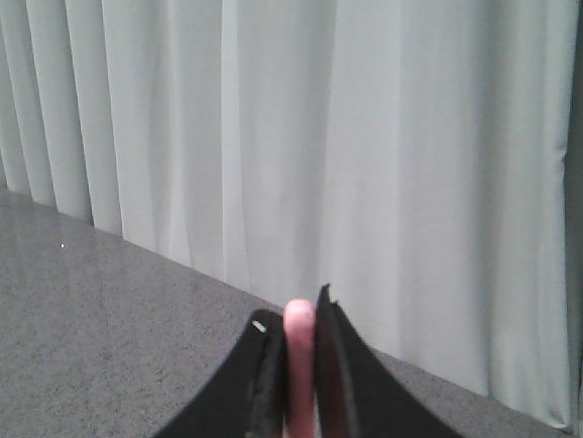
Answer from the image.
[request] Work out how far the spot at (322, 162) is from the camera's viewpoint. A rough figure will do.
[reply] 26 in
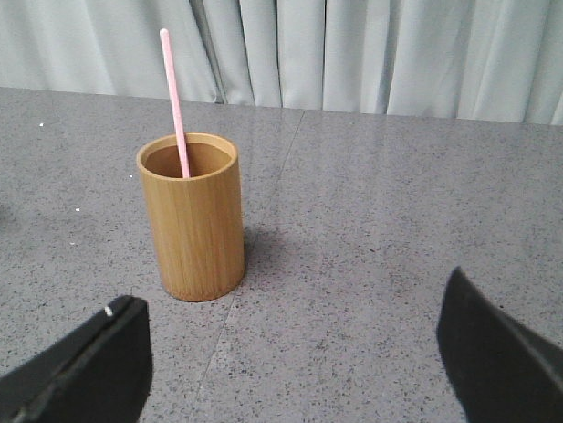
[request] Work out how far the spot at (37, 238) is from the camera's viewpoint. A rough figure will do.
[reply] 19 in
